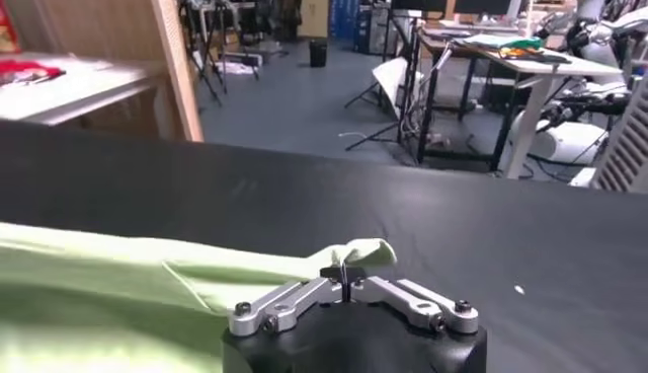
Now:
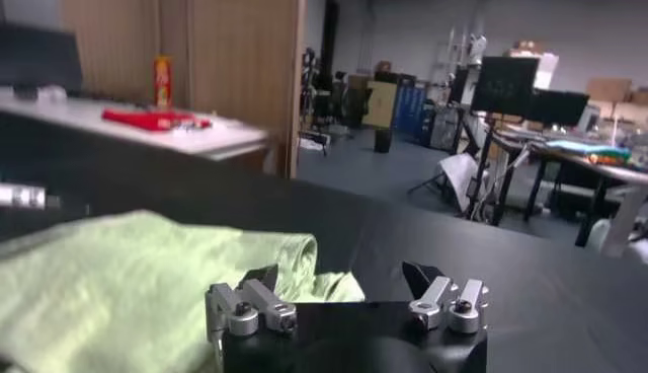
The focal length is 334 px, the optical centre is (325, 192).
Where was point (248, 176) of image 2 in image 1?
[82, 141]
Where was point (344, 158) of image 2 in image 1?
[278, 79]
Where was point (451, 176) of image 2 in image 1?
[384, 85]
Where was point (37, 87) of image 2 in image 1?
out of view
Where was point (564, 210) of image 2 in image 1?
[496, 103]
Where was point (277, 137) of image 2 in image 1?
[163, 72]
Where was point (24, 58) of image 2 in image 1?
out of view
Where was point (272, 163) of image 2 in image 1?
[164, 106]
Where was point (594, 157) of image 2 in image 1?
[505, 51]
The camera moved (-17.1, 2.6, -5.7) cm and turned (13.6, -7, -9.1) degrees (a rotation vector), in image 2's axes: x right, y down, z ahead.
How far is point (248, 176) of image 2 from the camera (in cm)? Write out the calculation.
Same point in image 1: (82, 141)
Lens distortion: small
With the camera's turn undone = (82, 141) rotated by (-13.6, 7, 9.1) degrees = (147, 190)
Shift in x = 147 - 248 = -101 px
Pixels from centre = 147 - 325 = -178 px
Depth = (focal length * move right - pixels from centre * move ahead) / shift = (334 * (-17.1) - (-178) * (-5.7)) / (-101) = (-5711.4 - 1014.6) / (-101) = -6726 / (-101) = 66.6 cm
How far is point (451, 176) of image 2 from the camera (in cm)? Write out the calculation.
Same point in image 1: (384, 85)
Lens distortion: small
With the camera's turn undone = (384, 85) rotated by (-13.6, 7, 9.1) degrees = (434, 179)
Shift in x = 434 - 451 = -17 px
Pixels from centre = 434 - 325 = 109 px
Depth = (focal length * move right - pixels from centre * move ahead) / shift = (334 * (-17.1) - 109 * (-5.7)) / (-17) = (-5711.4 - (-621.3)) / (-17) = -5090.1 / (-17) = 299.4 cm
